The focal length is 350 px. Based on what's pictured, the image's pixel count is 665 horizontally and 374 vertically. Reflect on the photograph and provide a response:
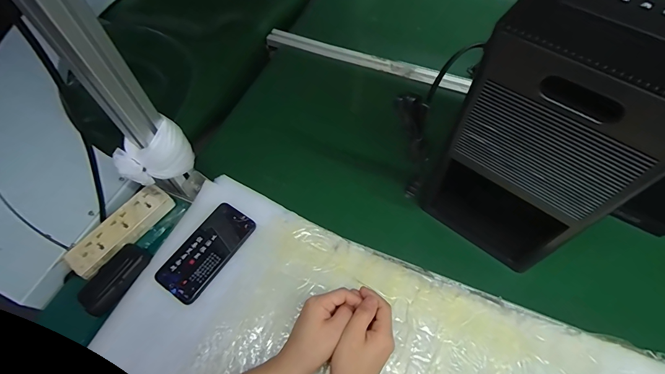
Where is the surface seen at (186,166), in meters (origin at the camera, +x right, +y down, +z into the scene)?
(-0.224, -0.032, 0.531)

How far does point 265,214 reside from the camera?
580mm

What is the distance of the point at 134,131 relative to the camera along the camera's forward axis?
475 mm

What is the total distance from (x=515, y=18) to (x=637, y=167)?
0.174 metres

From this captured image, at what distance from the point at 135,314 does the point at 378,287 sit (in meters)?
0.362

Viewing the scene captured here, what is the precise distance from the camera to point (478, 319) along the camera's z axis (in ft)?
1.617

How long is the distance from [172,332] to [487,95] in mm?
521

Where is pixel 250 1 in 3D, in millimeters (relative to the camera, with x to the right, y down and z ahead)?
(-223, -504, 942)

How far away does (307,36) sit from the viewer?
2.871 feet

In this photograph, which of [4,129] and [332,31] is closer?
[4,129]

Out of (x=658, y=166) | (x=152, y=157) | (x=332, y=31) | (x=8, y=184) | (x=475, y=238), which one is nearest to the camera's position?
(x=658, y=166)

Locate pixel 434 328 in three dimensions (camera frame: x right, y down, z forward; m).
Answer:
(0.144, 0.199, 0.489)

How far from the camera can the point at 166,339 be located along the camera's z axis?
1.632 feet

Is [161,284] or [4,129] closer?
[161,284]

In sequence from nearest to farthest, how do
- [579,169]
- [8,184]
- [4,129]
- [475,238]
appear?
1. [579,169]
2. [475,238]
3. [8,184]
4. [4,129]

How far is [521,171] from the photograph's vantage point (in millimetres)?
412

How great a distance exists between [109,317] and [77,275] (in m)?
0.103

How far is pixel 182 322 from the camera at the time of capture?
50.9 cm

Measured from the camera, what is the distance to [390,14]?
1082 millimetres

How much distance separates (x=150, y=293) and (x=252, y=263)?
0.514 feet

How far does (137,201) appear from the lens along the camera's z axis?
22.84 inches

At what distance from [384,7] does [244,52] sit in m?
0.516

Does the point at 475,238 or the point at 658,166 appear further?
the point at 475,238
